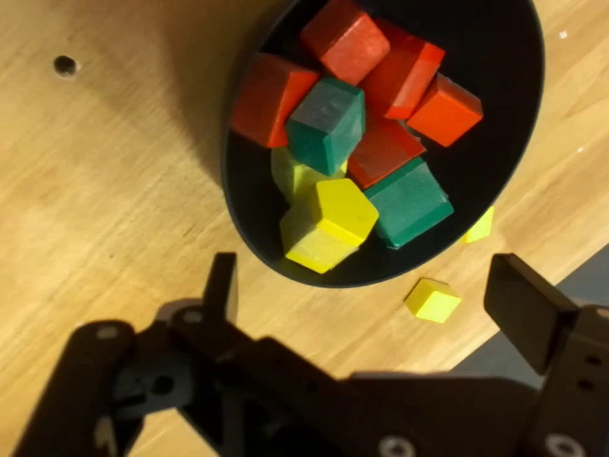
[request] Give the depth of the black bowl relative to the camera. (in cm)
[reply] 24.5 cm.
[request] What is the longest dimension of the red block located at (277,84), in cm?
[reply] 4.0 cm.
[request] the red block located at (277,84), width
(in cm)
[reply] 2.7 cm.
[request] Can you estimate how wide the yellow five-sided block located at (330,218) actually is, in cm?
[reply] 5.3 cm.
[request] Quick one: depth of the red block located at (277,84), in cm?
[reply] 21.6 cm.
